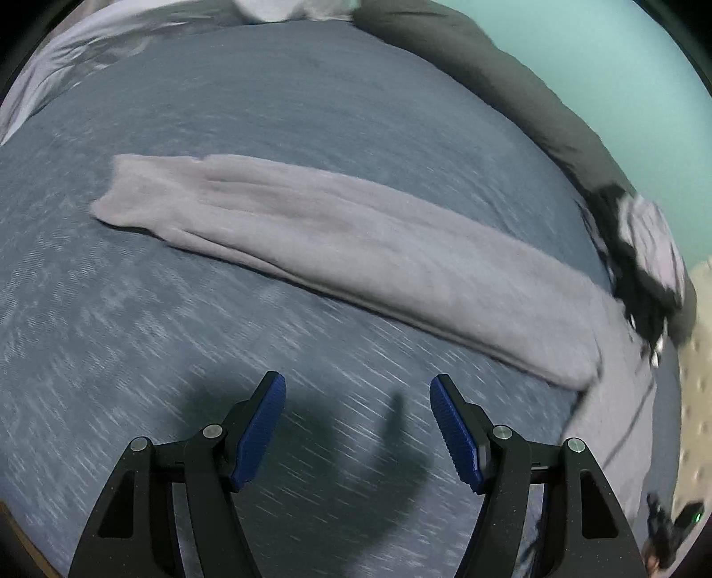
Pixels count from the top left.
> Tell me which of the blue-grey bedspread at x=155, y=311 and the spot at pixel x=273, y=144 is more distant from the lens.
The spot at pixel x=273, y=144
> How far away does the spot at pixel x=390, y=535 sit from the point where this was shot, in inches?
5.0 in
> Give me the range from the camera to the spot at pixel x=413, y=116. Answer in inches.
13.6 in
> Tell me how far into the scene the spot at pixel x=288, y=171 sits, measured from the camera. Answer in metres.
0.185 m
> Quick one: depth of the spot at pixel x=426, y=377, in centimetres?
18.3 cm
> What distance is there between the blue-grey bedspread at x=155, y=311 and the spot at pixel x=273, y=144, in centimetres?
18.1 cm
